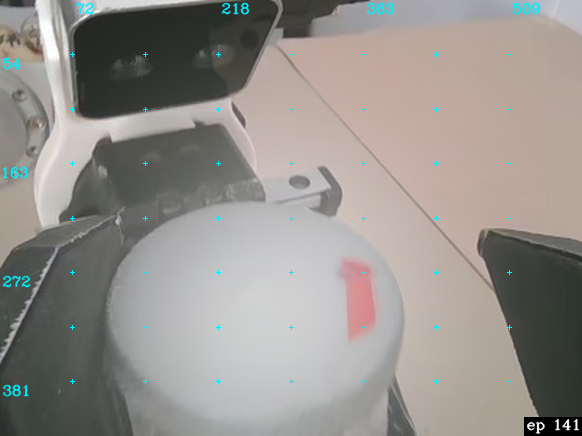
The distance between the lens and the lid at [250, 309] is 85 mm.
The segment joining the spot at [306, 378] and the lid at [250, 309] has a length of 14 mm.
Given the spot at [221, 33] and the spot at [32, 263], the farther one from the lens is the spot at [221, 33].
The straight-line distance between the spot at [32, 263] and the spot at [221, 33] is 60 mm.
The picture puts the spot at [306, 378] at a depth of 77 mm.
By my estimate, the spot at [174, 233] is 98 mm from the camera.
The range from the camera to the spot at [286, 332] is 83 mm.
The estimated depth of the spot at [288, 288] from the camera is 89 mm.
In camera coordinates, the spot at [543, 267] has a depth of 85 mm.
